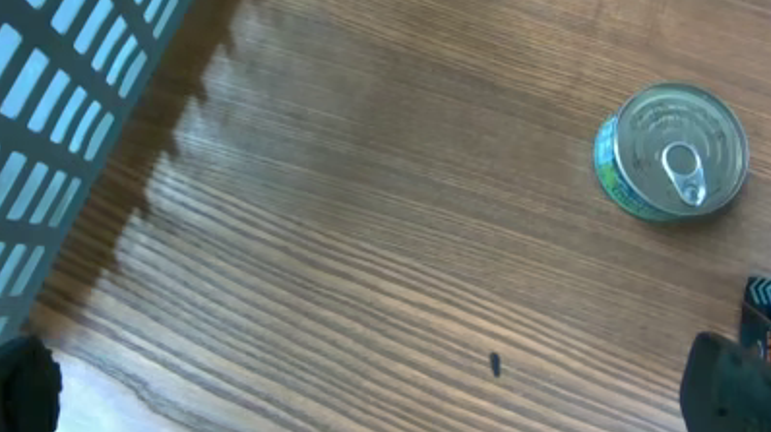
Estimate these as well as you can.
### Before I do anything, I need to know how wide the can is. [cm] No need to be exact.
8

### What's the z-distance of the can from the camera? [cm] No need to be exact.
34

